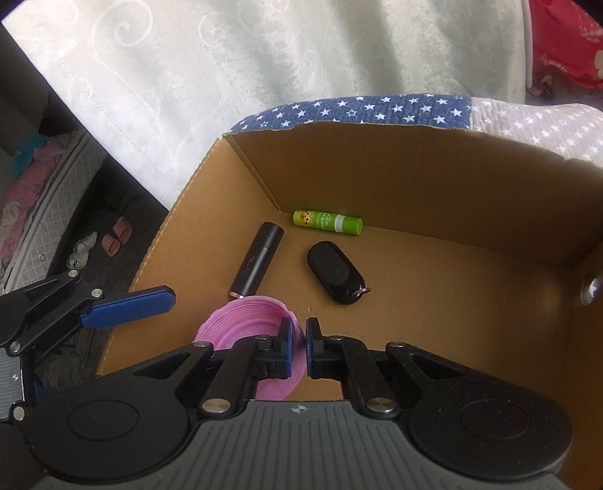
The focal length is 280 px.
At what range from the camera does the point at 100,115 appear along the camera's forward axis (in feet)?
0.693

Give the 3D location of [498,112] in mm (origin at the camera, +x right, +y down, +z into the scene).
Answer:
(233, -168, 235)

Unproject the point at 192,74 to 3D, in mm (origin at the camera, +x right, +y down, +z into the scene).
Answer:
(-149, -254, 310)

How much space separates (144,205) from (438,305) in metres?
1.534

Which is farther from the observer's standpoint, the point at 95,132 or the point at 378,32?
the point at 378,32

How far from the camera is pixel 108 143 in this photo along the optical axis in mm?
232

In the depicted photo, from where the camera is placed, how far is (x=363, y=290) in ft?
0.679

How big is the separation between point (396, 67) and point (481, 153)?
0.727 meters

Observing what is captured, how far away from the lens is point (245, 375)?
0.231 feet

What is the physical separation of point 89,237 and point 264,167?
1.782 metres

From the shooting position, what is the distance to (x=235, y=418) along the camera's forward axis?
2.08 inches

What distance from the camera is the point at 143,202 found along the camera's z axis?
1.373m

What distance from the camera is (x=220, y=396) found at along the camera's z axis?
6.0 cm

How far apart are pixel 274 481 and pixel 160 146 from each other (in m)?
0.371

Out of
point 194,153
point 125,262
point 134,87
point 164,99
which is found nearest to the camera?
point 134,87

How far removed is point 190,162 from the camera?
36.3 cm

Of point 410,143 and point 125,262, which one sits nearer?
point 410,143

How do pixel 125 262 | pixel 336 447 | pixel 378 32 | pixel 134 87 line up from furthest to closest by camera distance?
pixel 125 262
pixel 378 32
pixel 134 87
pixel 336 447

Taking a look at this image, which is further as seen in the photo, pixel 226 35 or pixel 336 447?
pixel 226 35

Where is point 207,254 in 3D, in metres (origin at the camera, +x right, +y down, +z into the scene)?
(-0.074, -0.002, 0.218)

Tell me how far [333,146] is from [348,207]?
0.065m

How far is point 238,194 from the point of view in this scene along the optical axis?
0.762ft

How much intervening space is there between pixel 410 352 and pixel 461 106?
0.316 metres
